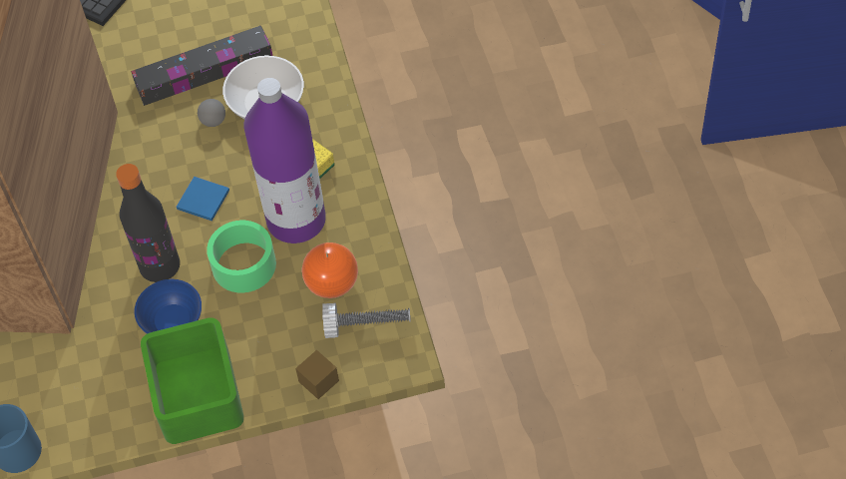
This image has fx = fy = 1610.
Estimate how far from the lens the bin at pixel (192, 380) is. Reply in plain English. Estimated at 7.3 feet.
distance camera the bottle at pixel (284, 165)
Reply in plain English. That's 7.1 feet.
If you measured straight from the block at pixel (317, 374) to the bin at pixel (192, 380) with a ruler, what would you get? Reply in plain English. Straight line: 0.6 feet.
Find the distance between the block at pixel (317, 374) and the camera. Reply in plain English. I'd estimate 7.1 feet.
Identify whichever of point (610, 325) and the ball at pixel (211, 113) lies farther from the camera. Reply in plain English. It's point (610, 325).
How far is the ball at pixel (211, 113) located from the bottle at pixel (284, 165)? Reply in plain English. About 1.0 feet, straight-line.
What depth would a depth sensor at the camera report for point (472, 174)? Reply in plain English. It's 10.5 feet away.
